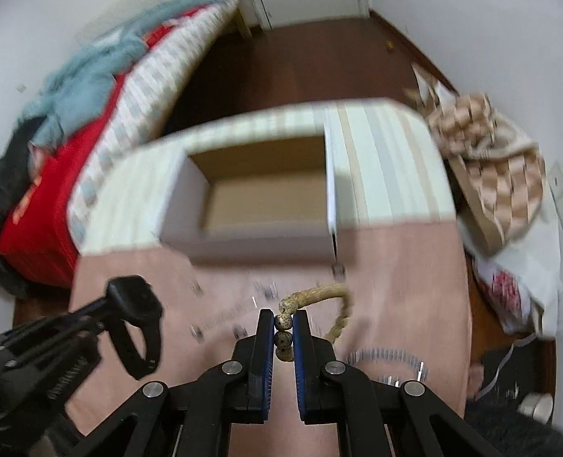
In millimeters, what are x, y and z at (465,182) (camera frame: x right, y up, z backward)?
(438, 121, -493)

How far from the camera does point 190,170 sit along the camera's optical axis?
12.09 inches

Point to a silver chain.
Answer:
[389,354]

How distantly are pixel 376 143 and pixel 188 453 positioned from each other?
35.3cm

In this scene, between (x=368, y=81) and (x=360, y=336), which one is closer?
(x=360, y=336)

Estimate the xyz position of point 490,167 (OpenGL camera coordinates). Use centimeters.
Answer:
(56.3, 18.3, -51.1)

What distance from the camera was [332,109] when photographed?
1.198 ft

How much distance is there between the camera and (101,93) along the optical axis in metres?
0.545

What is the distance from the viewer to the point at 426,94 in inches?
25.39

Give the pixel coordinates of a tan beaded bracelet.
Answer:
(322,296)

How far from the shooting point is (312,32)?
1.520m

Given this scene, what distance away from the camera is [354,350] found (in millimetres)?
214

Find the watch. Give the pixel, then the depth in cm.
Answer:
(138, 323), 15.4 cm

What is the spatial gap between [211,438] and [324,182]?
288 mm

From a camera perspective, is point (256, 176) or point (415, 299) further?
point (256, 176)

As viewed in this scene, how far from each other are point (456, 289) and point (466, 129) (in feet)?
1.740

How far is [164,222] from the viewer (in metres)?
0.260

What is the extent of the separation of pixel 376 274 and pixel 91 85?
89.4 centimetres

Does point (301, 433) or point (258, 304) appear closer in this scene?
point (301, 433)

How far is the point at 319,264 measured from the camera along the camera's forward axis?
0.262 m

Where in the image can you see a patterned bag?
(493,169)
